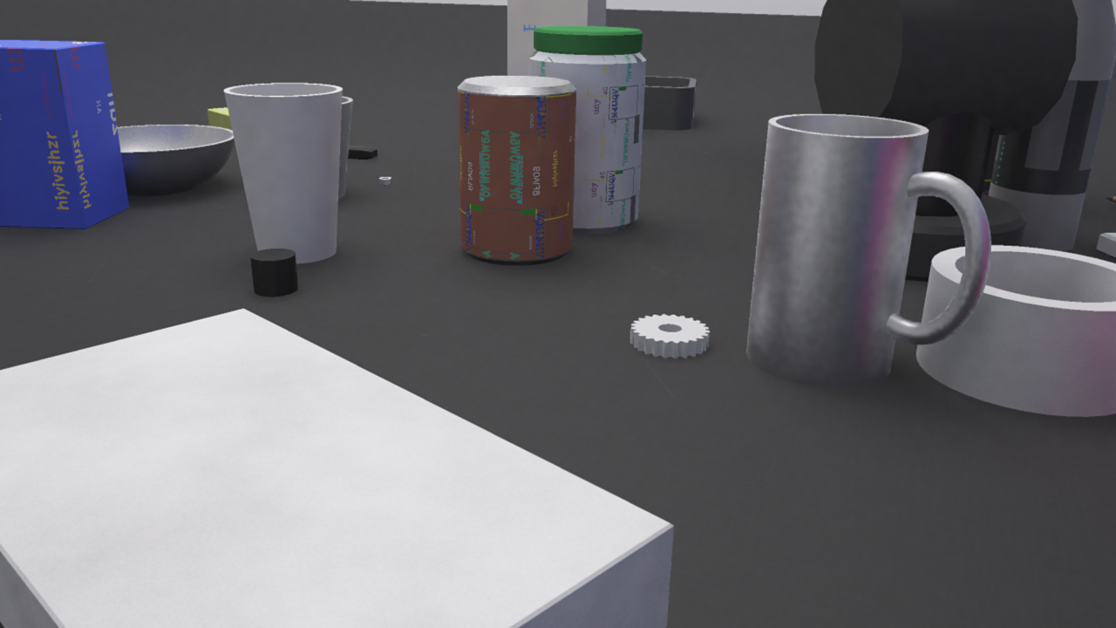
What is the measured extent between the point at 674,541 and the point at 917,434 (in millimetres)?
133

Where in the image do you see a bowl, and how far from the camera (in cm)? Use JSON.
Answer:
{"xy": [172, 163], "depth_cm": 70.1}

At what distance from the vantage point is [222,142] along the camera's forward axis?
73.0cm

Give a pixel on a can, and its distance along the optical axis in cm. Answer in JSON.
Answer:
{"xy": [516, 168], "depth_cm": 55.0}

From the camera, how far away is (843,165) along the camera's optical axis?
0.377m

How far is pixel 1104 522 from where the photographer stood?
31.2 centimetres

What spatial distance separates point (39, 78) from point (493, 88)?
0.311 metres

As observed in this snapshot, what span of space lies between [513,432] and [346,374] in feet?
0.239

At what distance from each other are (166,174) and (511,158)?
12.52 inches

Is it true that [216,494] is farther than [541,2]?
No

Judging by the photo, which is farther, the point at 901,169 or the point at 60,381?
the point at 901,169

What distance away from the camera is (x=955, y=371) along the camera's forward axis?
0.410 m

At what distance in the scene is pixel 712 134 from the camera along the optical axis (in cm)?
107.3

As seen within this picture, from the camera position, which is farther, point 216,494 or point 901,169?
point 901,169

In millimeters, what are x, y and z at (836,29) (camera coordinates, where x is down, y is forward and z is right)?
(-182, 583, 178)

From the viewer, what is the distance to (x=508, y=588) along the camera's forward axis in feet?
0.714

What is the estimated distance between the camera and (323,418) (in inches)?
11.77

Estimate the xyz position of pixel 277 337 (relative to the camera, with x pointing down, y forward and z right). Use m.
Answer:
(0.009, 0.364, -0.112)

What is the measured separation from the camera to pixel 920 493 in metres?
0.328
